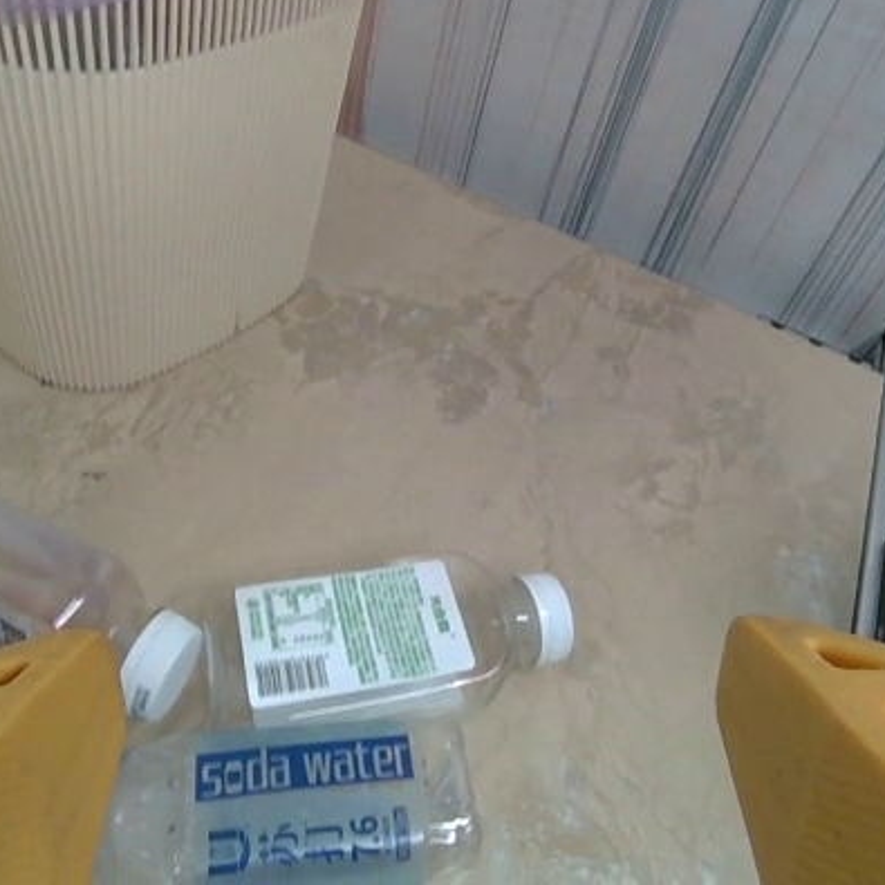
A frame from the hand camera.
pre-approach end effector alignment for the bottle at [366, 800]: 15 millimetres left, 199 millimetres down.
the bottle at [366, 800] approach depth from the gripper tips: 128 millimetres.
